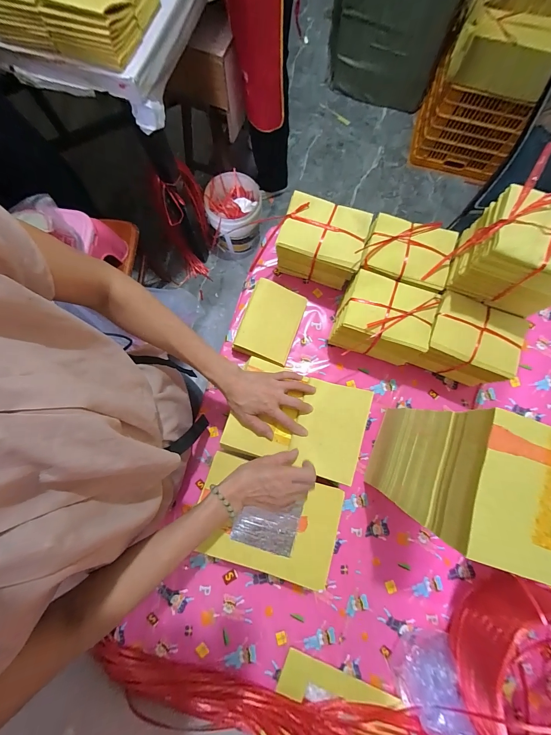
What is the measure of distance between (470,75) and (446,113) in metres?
0.138

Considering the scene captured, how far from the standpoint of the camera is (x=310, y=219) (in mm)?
565

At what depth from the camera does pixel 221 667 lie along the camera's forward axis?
0.522 metres

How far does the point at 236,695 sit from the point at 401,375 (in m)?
0.666

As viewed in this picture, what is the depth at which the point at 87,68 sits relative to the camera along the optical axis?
696 millimetres

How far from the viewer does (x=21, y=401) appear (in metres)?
0.199

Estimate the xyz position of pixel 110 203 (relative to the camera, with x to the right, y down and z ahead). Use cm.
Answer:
(-78.9, -78.3, 139.9)

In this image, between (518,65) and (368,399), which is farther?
(518,65)

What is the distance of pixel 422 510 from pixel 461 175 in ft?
6.021

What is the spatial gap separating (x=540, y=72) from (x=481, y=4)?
34.8cm

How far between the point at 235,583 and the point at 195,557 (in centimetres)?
9.1

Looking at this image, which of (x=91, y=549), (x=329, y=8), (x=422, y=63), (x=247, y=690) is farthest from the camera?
(x=329, y=8)

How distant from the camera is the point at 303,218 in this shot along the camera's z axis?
56.5 cm

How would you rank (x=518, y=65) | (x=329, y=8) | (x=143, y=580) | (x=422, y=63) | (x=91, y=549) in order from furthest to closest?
(x=329, y=8)
(x=422, y=63)
(x=518, y=65)
(x=143, y=580)
(x=91, y=549)

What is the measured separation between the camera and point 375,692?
0.529m

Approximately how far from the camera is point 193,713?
1.626 feet

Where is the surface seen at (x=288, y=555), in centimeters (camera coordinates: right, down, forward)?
(2.1, 30.6, 47.7)

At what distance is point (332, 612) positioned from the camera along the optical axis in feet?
1.821

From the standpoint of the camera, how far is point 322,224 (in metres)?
0.560

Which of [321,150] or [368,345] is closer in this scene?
[368,345]

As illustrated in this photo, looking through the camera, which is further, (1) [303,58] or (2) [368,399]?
(1) [303,58]

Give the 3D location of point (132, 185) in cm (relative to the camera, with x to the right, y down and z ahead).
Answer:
(-67.8, -85.9, 138.4)

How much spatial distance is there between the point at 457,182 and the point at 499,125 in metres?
0.307
